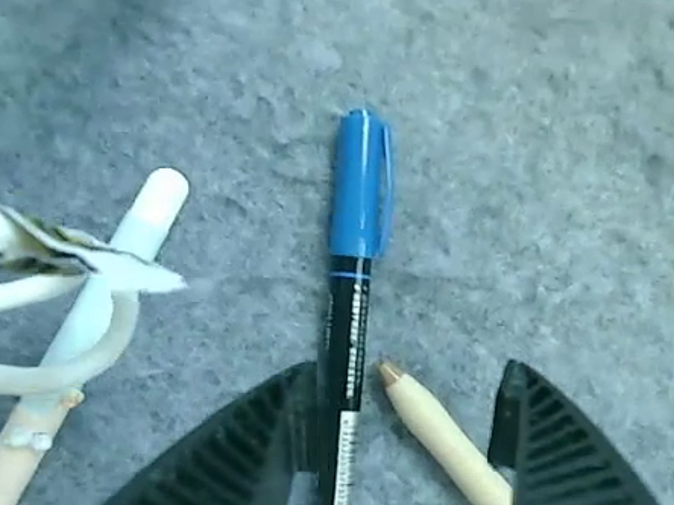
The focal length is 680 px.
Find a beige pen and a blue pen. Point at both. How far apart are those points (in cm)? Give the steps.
Beige pen: at (422, 413), depth ≈ 18.4 cm
Blue pen: at (362, 173), depth ≈ 18.8 cm
Offset in the image plane ≈ 6.7 cm
Depth offset = 18.8 − 18.4 = 0.4 cm
Distance = √(offset in the image plane² + depth offset²) = √(6.7² + 0.4²) = 6.7 cm
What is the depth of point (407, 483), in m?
0.19
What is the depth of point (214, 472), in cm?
9.8
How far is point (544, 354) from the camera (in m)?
0.20
